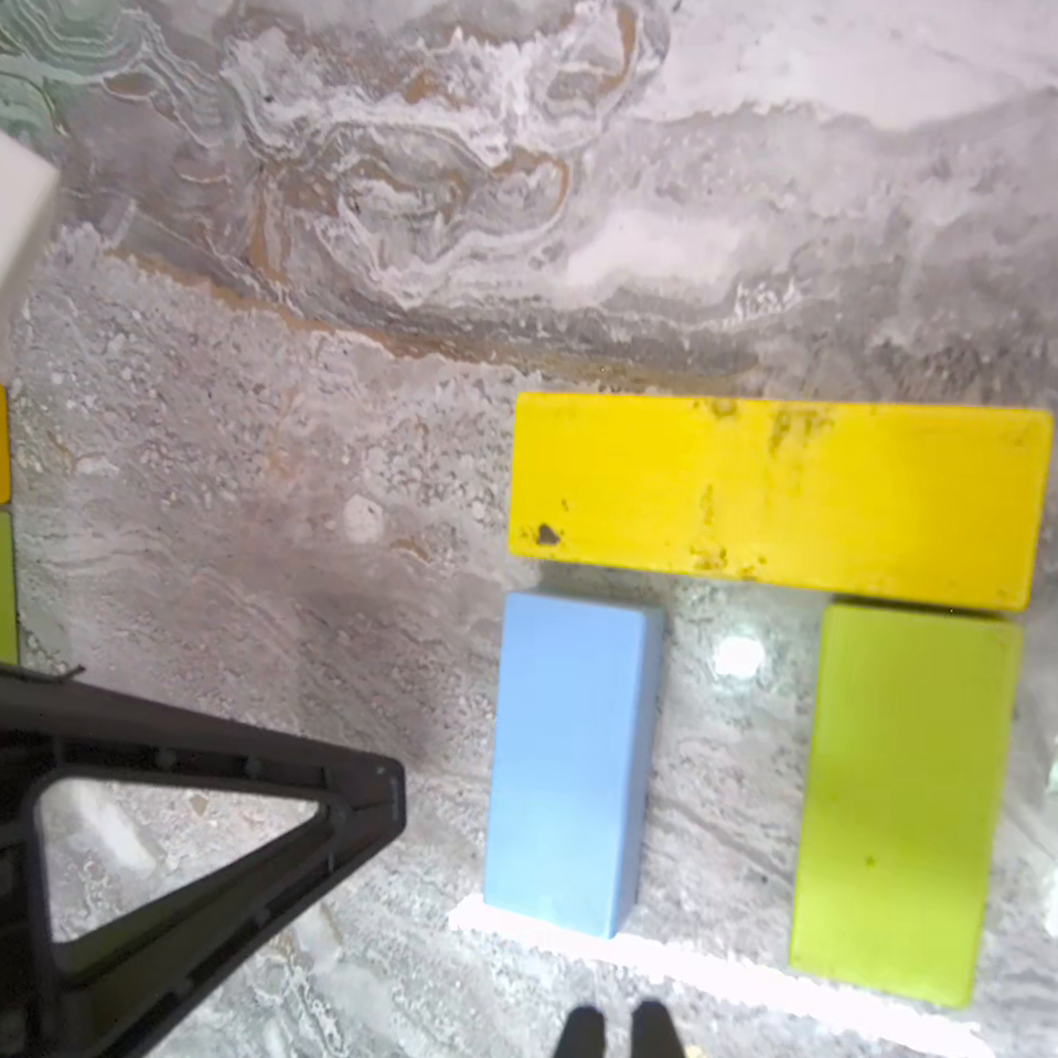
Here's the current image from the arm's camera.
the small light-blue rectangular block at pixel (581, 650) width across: 3.1 centimetres
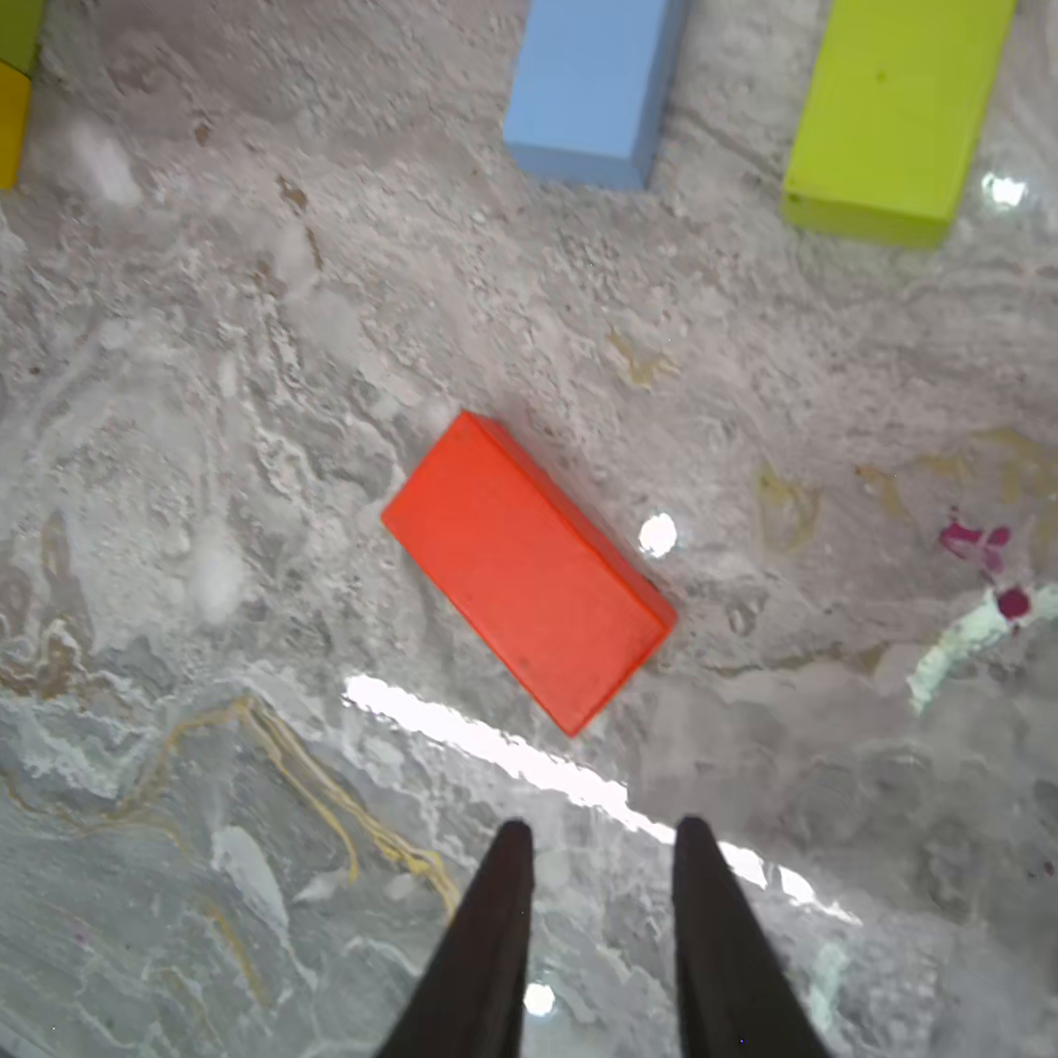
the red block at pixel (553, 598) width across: 3.1 centimetres
